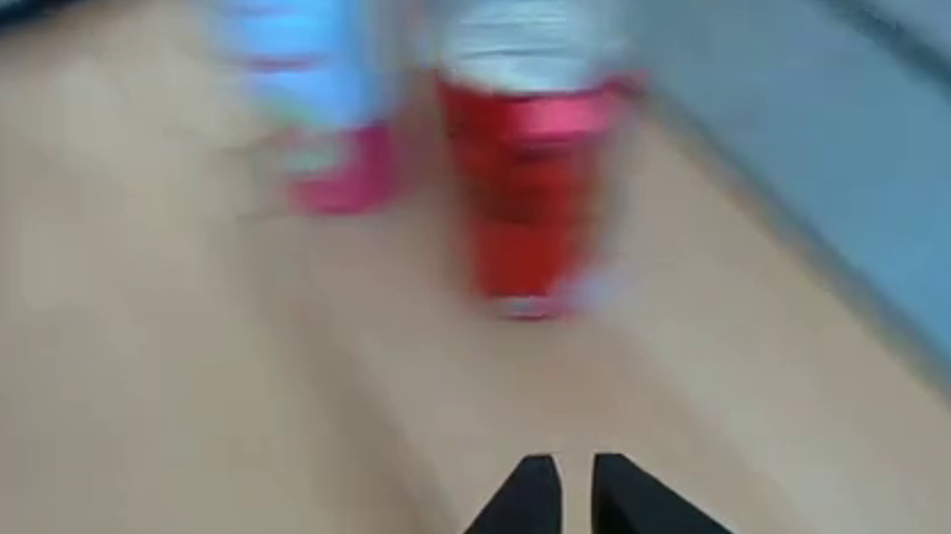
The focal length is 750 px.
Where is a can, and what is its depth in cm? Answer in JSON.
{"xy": [292, 8], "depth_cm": 25.8}
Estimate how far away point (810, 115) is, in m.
1.589
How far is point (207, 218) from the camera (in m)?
0.419
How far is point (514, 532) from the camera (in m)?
0.080
